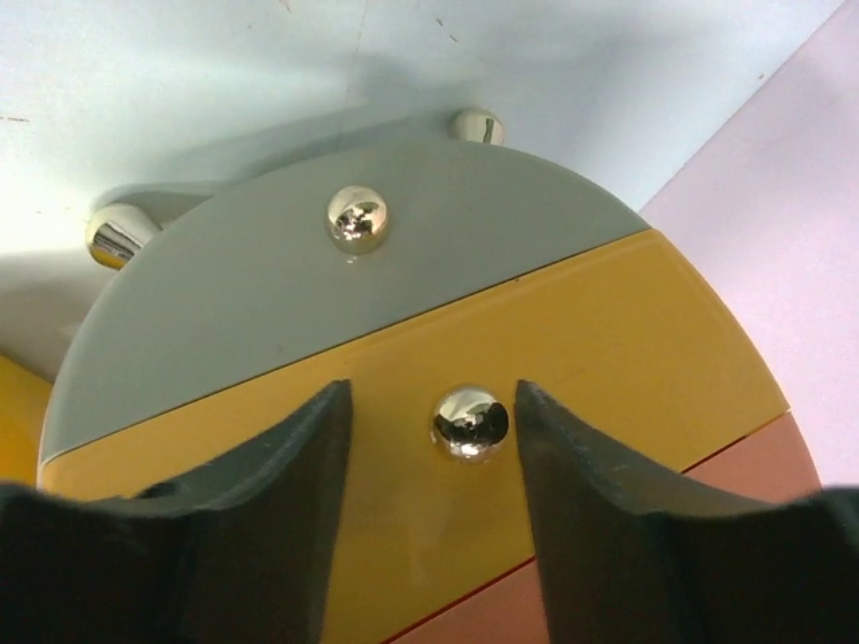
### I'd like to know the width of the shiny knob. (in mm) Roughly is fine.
18

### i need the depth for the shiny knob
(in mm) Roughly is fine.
136

